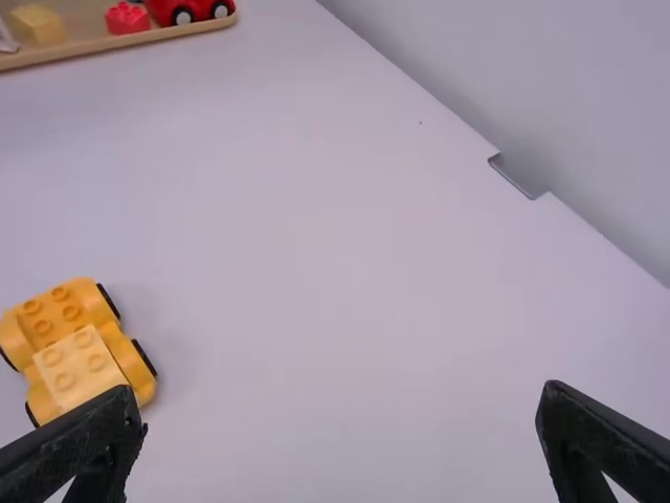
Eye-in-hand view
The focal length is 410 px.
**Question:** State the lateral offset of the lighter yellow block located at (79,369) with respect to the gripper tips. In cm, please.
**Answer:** left: 13.4 centimetres

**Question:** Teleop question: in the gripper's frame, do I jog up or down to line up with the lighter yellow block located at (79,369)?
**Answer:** down

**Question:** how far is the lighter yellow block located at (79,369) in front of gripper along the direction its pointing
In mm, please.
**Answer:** approx. 93 millimetres

